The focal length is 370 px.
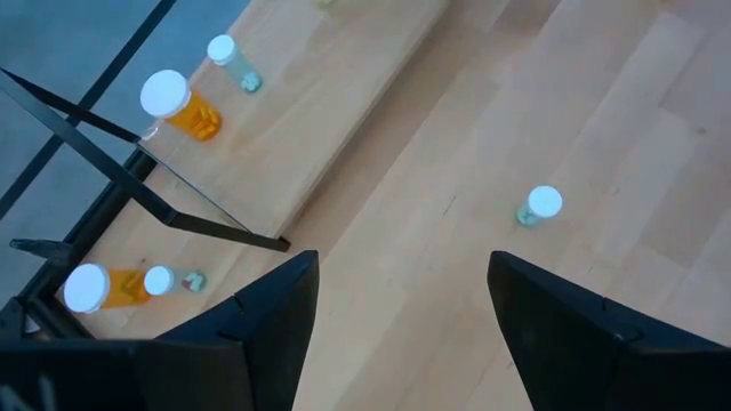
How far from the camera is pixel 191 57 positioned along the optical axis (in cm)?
162.3

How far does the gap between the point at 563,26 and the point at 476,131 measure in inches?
6.04

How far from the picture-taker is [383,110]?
1.347 ft

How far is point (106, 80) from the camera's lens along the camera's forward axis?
65.95 inches

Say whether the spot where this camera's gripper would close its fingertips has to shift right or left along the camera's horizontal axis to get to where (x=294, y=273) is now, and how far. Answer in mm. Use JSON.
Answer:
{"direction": "left", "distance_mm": 28}

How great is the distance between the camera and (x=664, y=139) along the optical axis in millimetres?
355

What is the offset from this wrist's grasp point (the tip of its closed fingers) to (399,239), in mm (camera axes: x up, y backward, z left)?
(-12, -267, -21)

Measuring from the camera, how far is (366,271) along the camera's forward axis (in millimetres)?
375

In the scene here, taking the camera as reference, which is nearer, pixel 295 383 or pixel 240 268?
pixel 295 383

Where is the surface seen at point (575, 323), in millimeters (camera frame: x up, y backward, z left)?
(-21, -67, -38)

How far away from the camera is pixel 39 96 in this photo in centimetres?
30.5

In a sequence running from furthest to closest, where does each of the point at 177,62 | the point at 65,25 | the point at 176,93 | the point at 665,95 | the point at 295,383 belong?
the point at 65,25, the point at 177,62, the point at 665,95, the point at 176,93, the point at 295,383

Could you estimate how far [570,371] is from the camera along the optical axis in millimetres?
69

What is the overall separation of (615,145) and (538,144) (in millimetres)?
72

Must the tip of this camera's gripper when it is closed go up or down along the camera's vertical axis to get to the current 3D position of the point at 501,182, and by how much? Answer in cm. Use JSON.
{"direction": "up", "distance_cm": 4.6}

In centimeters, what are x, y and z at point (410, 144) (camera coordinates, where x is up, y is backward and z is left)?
(6.9, -39.7, -4.5)

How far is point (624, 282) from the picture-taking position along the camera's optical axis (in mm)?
334

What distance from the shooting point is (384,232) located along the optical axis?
381 mm

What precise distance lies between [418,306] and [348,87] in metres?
0.229

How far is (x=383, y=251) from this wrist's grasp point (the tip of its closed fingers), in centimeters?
26.8

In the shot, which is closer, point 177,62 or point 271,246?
point 271,246

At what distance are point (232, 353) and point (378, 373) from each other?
32.6 centimetres

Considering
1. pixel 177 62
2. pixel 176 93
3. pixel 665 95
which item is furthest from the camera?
pixel 177 62

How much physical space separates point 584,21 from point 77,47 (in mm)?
2201

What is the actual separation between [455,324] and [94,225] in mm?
419

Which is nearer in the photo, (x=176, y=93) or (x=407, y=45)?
(x=176, y=93)

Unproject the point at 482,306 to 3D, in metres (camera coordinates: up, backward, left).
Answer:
(-0.093, -0.350, -0.108)
